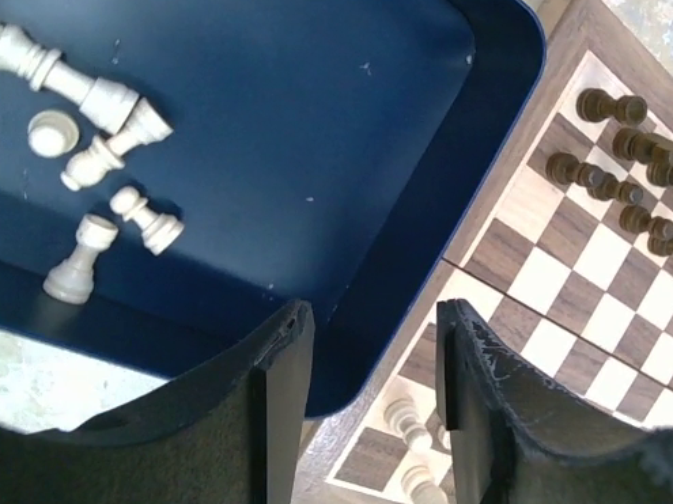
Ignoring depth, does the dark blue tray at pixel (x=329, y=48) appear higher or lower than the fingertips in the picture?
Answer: Higher.
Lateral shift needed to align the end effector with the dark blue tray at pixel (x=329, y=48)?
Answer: Left by 2.8 centimeters.
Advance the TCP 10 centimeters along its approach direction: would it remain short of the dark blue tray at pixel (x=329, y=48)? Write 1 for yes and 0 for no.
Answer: 1
